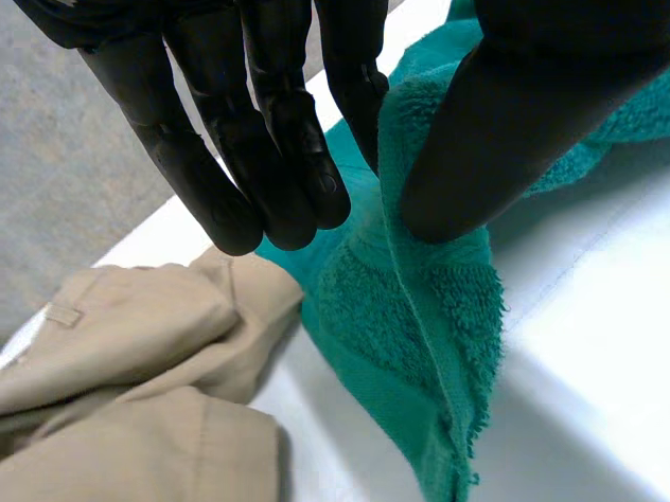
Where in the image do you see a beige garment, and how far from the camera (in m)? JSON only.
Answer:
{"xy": [124, 369], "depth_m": 0.215}

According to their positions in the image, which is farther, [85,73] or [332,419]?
[85,73]

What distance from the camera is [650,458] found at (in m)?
0.137

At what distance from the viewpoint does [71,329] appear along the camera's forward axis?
1.147ft

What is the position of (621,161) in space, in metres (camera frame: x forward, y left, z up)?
(0.217, -0.152, 0.047)

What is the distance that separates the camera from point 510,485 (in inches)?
5.91

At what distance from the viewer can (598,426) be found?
149 millimetres

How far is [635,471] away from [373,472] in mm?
98

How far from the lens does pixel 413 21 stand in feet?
1.916

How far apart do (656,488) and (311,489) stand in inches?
5.27

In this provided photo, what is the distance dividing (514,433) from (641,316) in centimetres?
7.0

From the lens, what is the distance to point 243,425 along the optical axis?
194 mm

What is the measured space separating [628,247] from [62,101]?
61.9 cm

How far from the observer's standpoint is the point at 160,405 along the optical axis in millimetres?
204

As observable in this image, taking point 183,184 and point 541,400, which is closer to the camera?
point 183,184

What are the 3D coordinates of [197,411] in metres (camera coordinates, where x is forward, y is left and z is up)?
(0.198, 0.066, -0.077)

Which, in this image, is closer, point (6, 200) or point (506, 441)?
point (506, 441)

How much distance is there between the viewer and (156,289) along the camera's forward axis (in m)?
0.253
